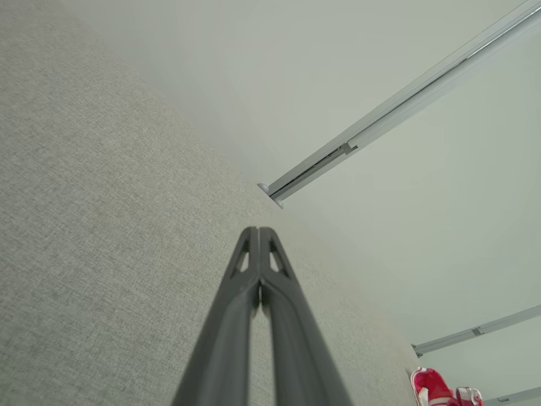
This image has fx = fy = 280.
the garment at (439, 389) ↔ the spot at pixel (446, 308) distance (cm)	71.4
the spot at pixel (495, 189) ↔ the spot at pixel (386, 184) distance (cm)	30.6
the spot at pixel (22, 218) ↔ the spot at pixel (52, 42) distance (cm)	21.8
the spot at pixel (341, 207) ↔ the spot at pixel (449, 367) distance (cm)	108.8
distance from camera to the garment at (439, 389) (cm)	48.7
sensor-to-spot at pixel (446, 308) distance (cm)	107.9
